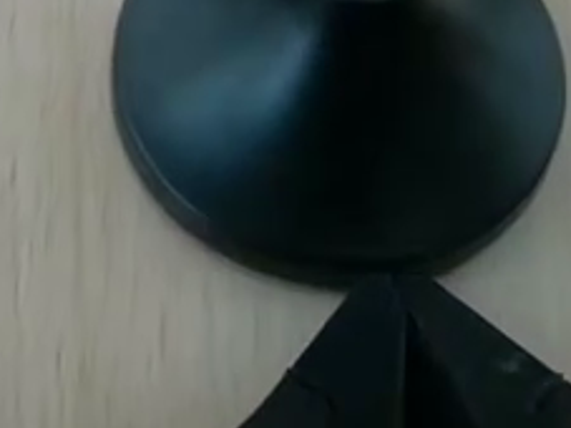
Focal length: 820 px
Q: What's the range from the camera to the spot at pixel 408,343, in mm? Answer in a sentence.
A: Seen from the camera, the spot at pixel 408,343 lies at a depth of 88 mm.
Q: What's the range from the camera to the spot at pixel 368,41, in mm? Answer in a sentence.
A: Seen from the camera, the spot at pixel 368,41 lies at a depth of 112 mm.
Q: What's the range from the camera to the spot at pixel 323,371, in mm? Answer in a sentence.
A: Seen from the camera, the spot at pixel 323,371 lies at a depth of 78 mm.
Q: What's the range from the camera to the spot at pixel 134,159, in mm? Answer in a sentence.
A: Seen from the camera, the spot at pixel 134,159 lies at a depth of 117 mm.
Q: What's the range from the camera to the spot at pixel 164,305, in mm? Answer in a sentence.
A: Seen from the camera, the spot at pixel 164,305 lies at a depth of 113 mm.
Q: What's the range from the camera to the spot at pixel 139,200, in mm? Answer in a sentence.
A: Seen from the camera, the spot at pixel 139,200 lies at a depth of 118 mm.
